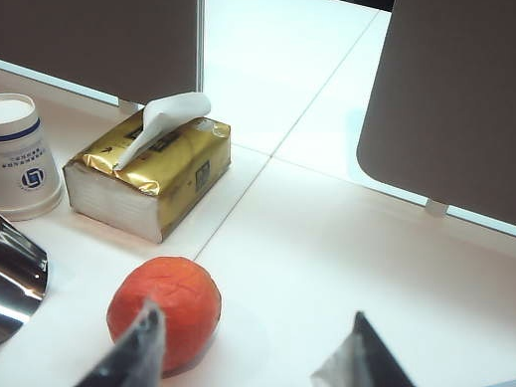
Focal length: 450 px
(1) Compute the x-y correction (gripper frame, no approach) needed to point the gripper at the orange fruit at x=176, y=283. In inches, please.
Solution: To line the gripper up with the orange fruit at x=176, y=283 in its own frame, it should move 2.8 in to the left and 5.5 in down.
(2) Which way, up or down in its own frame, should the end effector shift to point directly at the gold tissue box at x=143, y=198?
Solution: To aim directly at the gold tissue box at x=143, y=198, the end effector must shift, in its own frame, down.
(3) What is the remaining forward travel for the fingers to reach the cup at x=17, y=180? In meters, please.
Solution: About 0.266 m.
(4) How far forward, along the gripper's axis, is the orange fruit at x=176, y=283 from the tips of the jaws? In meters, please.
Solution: I'd say 0.151 m.
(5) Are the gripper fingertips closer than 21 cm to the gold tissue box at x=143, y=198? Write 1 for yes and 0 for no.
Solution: 0
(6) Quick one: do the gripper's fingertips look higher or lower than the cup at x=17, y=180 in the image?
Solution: The gripper's fingertips are lower in the image.
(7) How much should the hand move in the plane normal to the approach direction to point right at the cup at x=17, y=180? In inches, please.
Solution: Aligning the claw with the cup at x=17, y=180 in the gripper frame takes 9.4 in to the left and 5.4 in down.
